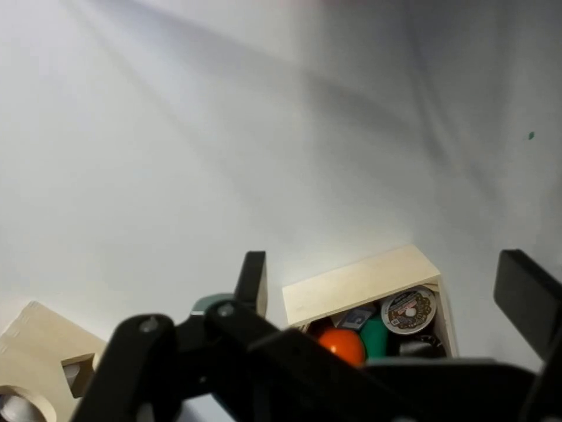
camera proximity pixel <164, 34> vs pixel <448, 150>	pixel <164, 34>
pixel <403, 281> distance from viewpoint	35.2 centimeters
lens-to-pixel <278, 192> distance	36.2 centimeters
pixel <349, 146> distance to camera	35.3 centimeters
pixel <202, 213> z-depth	36.3 centimeters
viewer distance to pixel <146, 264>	37.6 centimeters
